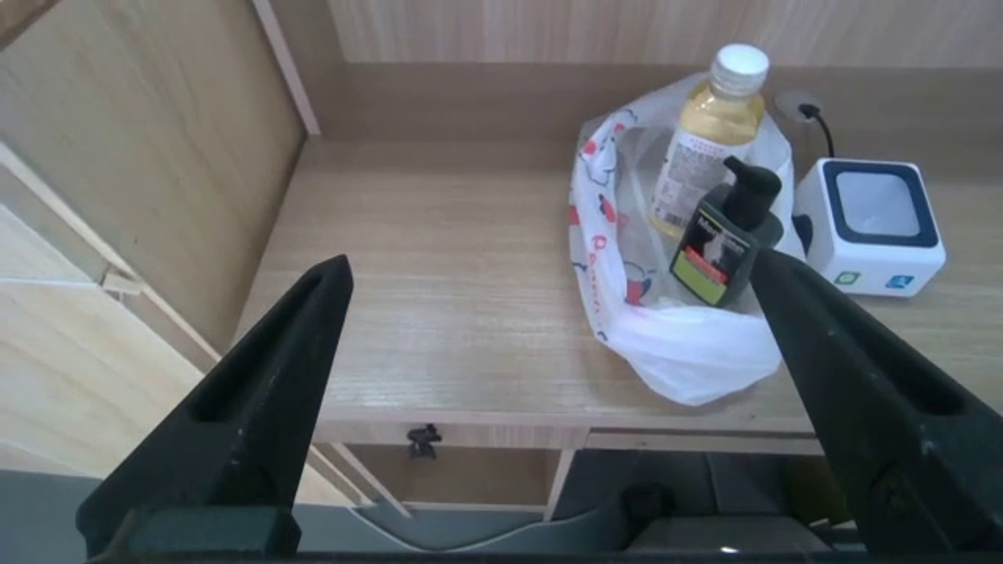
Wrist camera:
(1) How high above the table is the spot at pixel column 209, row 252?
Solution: 40 millimetres
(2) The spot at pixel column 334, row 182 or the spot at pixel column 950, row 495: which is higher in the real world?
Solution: The spot at pixel column 950, row 495
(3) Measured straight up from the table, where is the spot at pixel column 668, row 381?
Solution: 39 millimetres
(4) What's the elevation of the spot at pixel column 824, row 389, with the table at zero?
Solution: 312 millimetres
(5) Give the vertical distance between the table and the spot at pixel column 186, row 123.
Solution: 131 millimetres
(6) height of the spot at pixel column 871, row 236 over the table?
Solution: 58 millimetres
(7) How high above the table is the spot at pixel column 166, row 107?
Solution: 152 millimetres
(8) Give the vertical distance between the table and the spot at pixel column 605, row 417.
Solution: 0 millimetres
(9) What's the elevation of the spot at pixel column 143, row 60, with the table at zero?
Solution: 188 millimetres
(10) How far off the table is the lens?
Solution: 406 millimetres
